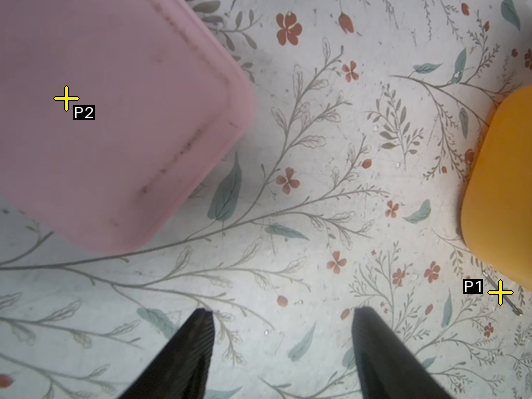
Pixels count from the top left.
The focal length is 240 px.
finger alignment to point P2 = Left 7.0 cm / up 7.6 cm
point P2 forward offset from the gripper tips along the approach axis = 2.0 cm
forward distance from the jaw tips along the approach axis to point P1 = 9.8 cm
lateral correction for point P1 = Right 21.0 cm
